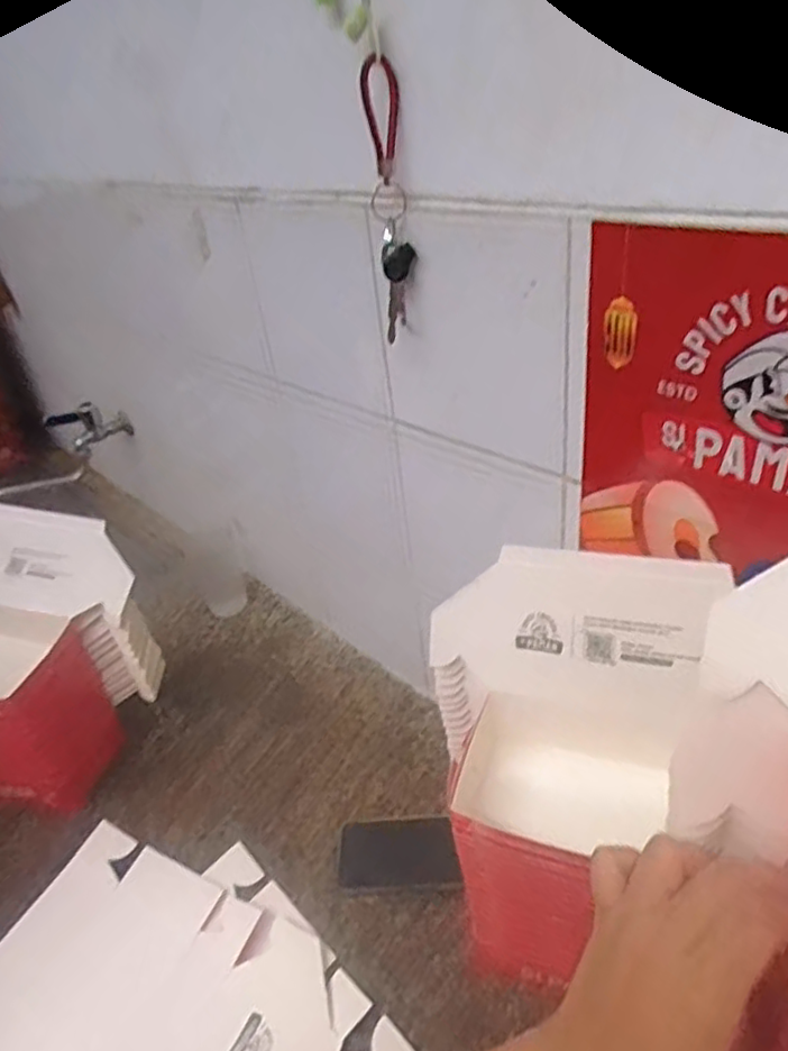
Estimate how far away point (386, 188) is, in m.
0.540
